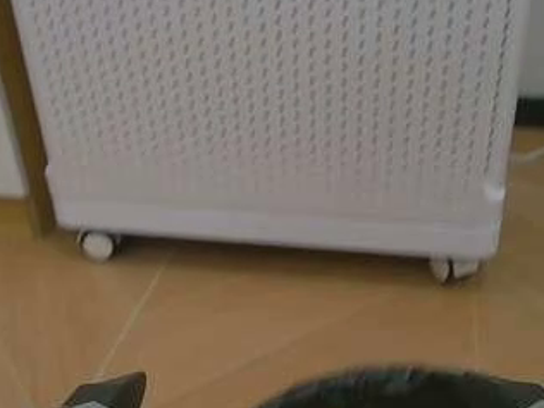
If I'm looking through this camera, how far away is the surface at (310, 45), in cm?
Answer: Roughly 70.1cm.
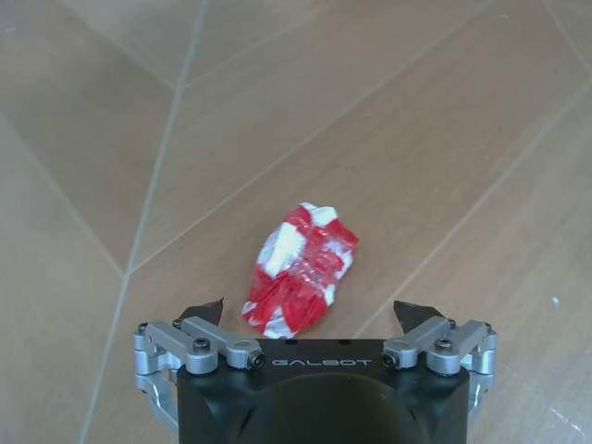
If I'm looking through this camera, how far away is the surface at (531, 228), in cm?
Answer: Roughly 23.1cm.
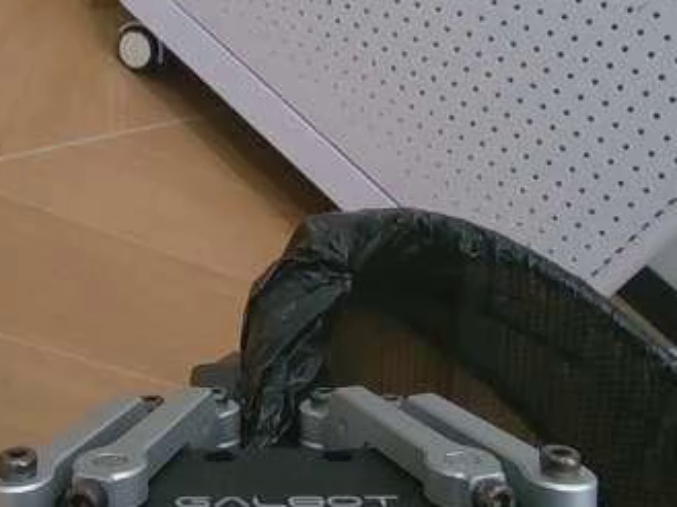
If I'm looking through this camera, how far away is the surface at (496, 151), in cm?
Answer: Roughly 70.4cm.
